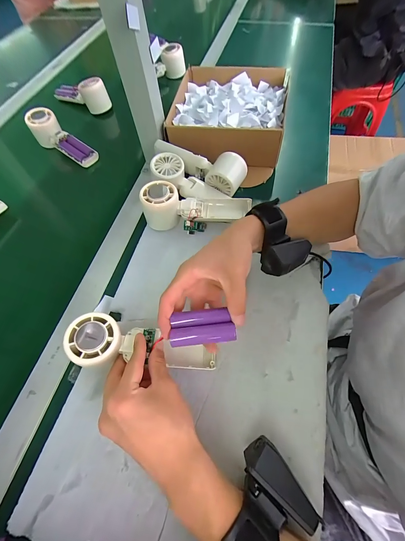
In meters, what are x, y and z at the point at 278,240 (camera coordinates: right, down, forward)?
(0.091, -0.036, 0.299)

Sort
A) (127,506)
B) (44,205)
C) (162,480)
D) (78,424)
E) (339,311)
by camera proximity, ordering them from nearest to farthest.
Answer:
(162,480)
(127,506)
(78,424)
(339,311)
(44,205)

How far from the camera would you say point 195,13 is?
1.13 metres

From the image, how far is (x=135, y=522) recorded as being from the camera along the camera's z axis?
0.765ft

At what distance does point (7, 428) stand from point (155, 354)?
19.4 cm

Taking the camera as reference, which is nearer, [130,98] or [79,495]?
[79,495]

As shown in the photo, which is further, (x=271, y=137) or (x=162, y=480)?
(x=271, y=137)

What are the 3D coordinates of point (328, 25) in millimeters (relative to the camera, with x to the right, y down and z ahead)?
(423, -822, 837)

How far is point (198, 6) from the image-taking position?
3.447 feet

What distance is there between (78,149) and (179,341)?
1.498 ft

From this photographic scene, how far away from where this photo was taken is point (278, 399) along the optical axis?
0.904ft

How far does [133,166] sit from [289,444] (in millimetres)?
706

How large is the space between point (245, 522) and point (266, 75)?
0.66 m

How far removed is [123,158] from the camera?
686 mm

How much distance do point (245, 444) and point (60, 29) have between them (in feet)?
5.03

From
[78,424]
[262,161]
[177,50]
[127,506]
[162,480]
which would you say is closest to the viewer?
[162,480]

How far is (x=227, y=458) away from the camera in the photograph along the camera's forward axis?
0.26 meters

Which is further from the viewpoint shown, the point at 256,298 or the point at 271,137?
the point at 271,137

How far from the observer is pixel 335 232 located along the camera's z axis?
0.35 meters

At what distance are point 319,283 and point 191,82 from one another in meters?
0.47

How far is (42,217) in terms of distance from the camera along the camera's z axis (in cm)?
75.0

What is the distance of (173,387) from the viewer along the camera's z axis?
0.799ft

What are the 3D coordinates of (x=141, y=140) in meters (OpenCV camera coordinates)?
(-0.111, -0.236, 0.451)
